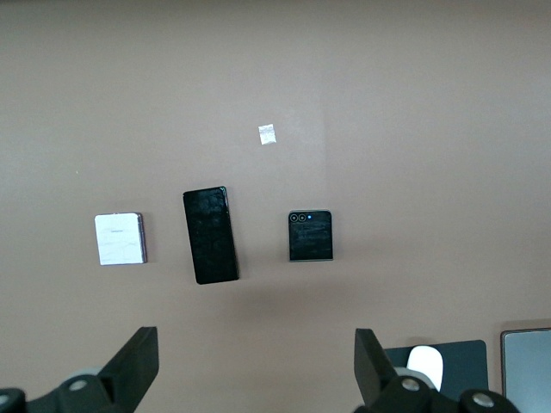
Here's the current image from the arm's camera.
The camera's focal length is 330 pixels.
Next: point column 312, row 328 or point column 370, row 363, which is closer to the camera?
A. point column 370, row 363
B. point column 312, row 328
A
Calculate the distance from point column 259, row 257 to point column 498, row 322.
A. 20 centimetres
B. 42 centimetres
B
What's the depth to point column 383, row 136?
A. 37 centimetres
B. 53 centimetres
B
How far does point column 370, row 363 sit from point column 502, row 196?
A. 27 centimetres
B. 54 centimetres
B
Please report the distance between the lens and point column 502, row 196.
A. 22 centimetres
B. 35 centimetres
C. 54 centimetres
C
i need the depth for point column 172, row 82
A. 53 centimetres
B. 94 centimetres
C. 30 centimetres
A
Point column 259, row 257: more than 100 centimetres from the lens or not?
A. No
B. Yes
A
